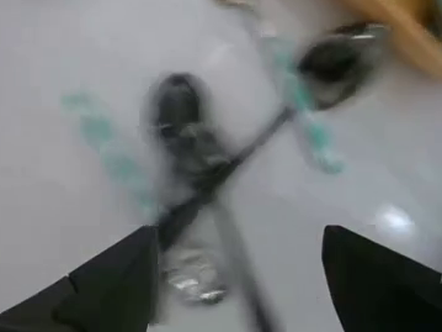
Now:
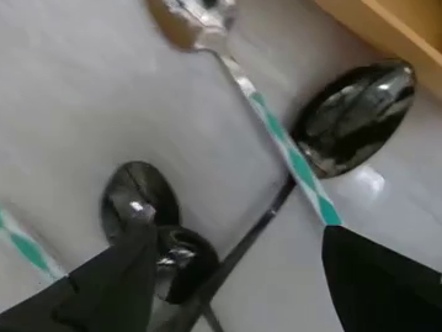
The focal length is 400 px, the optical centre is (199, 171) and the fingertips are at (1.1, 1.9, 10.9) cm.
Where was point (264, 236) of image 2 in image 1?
[262, 151]
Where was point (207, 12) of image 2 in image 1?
out of view
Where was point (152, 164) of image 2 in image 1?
[188, 79]
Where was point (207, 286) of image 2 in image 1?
[215, 178]
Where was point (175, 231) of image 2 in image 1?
[196, 128]
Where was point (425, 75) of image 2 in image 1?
[399, 38]
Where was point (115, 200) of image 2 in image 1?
[157, 108]
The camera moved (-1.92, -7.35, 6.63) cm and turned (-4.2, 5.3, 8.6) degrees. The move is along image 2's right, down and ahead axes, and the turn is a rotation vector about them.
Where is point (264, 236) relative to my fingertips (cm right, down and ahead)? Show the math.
Match in image 1: (262, 151)
Lens distortion: small
Corrected for the turn = (262, 151) rotated by (4.2, -5.3, -8.6) degrees = (219, 115)
Disparity in y = 115 - 236 = -121 px
Pixels from centre = 115 - 171 = -56 px
Depth = (focal length · move down - pixels from centre · move ahead) / disparity = (400 · (-7.35) - (-56) · 6.63) / (-121) = (-2940 - (-371.28)) / (-121) = -2568.72 / (-121) = 21.2 cm
Right of the camera = (x - centre x) · depth / focal length = (264 - 199) · 21.2 / 400 = 3.4 cm
Down from the camera = (y - centre y) · depth / focal length = (236 - 171) · 21.2 / 400 = 3.4 cm
Offset = (right, down, depth) - fingertips = (3.4, 3.4, 21.2) - (1.1, 1.9, 10.9) = (2.3, 1.5, 10.3) cm
If I closed now, would that point be between the fingertips? no
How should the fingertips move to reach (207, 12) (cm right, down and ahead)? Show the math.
Match in image 1: out of view, so can't triangulate
Depth ≈ 17.3 cm
Right of the camera = (x - centre x) · depth / focal length = (207 - 199) · 17.3 / 400 = 0.3 cm
Down from the camera = (y - centre y) · depth / focal length = (12 - 171) · 17.3 / 400 = -6.9 cm
Offset = (right, down, depth) - fingertips = (0.3, -6.9, 17.3) - (1.1, 1.9, 10.9) = (-0.8, -8.8, 6.4) cm
If I closed now, would that point be between the fingertips? no
